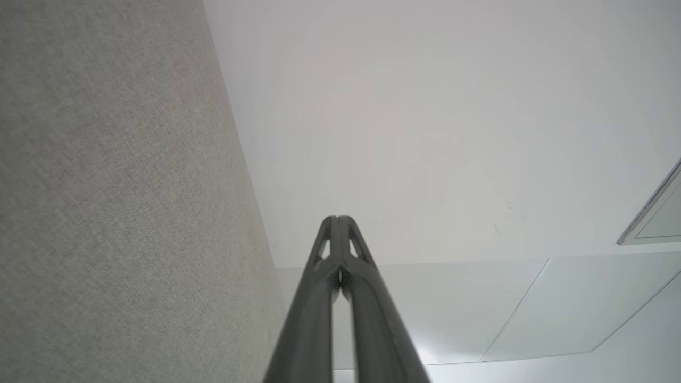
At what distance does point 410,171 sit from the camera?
0.591m

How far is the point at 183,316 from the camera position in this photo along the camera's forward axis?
0.227 metres

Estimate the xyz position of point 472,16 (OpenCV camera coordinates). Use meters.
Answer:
(0.224, -0.271, 0.420)

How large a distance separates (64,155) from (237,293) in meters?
0.264

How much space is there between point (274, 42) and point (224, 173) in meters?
0.281

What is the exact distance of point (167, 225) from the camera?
0.688 feet

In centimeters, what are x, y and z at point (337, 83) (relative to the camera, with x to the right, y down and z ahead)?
(0.0, -18.6, 49.8)

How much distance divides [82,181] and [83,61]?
0.069 m

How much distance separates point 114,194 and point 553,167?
0.734 meters

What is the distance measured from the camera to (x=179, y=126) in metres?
0.233

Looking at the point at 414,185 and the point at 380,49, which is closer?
the point at 380,49

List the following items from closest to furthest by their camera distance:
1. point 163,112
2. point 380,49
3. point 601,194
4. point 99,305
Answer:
1. point 99,305
2. point 163,112
3. point 380,49
4. point 601,194

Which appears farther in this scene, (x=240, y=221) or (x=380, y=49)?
(x=380, y=49)

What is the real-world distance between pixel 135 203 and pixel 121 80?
8.4cm

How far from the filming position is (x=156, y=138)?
20.3 cm

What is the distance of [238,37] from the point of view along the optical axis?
0.464 meters

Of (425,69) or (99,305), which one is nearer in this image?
(99,305)

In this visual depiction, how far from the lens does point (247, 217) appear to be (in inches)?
15.90

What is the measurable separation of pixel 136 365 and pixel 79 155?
148 mm

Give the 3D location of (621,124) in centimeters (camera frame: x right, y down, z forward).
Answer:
(59.1, -11.5, 50.5)

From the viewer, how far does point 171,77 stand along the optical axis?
226mm

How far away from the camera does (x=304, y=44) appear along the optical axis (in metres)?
0.465

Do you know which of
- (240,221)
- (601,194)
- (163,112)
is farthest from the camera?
(601,194)
